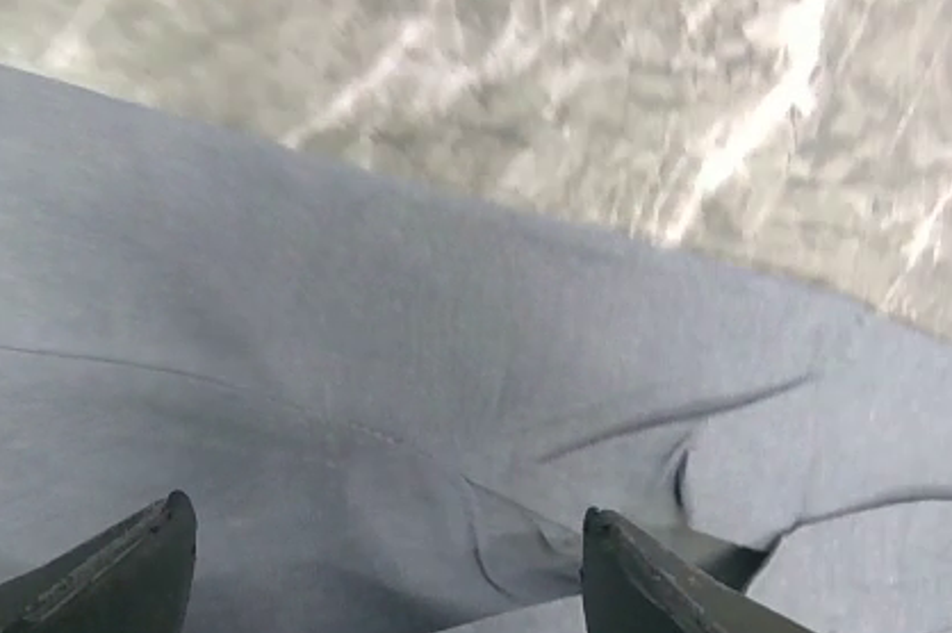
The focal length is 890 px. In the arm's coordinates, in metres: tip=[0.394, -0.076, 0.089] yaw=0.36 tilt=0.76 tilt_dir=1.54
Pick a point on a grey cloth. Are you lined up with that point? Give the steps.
Grey cloth: pixel (5, 308)
Going straight down, the gripper lands at: (296, 434)
Gap right in the picture: about -0.063 m
Gap up in the picture: about 0.032 m
Picture right, in the arm's axes = (cos(yaw), sin(yaw)) = (cos(0.36), sin(0.36)) = (0.936, 0.352)
Picture up, in the arm's axes = (-sin(yaw), cos(yaw)) = (-0.352, 0.936)
Move = gap right * picture right + gap up * picture up = -0.063 * (0.936, 0.352) + 0.032 * (-0.352, 0.936) = (-0.070, 0.008) m
New position = tip + move = (0.394, -0.076) + (-0.070, 0.008) = (0.324, -0.068) m
Distance to move = sqrt((-0.070)^2 + 0.008^2) = 0.070 m
Lined up (within 0.02 m)? 0.070 >= 0.02, so no
